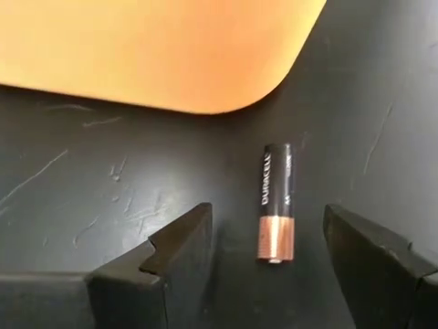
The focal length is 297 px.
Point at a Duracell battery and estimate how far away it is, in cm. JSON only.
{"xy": [276, 201], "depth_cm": 13.2}
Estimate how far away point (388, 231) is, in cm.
8.0
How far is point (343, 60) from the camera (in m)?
0.17
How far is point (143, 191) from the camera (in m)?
0.14
